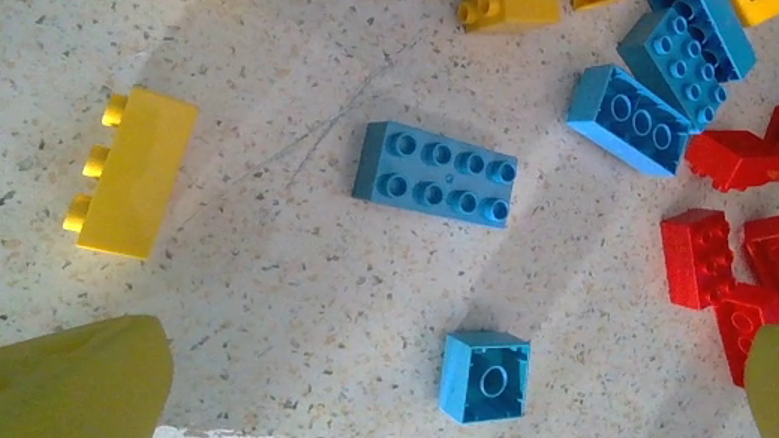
**Question:** If the arm must stay on the far side of the larger blue brick at 412,168 from the yellow lego at 116,219, which side of the larger blue brick at 412,168 should it be on, right or left?
**Answer:** right

**Question:** A scan reads the image's pixels row by row starting from the top. Which does it reach first, the small blue brick at 486,362 or the larger blue brick at 412,168?
**Answer:** the larger blue brick

**Question:** In 'the small blue brick at 486,362 is ___ the camera than the yellow lego at 116,219', which phrase, closer to or farther from, would make the sentence right?
**Answer:** farther from

**Question:** If this photo were rotated 90 degrees clockwise, would the yellow lego at 116,219 end up below or above the small blue brick at 486,362?
**Answer:** above

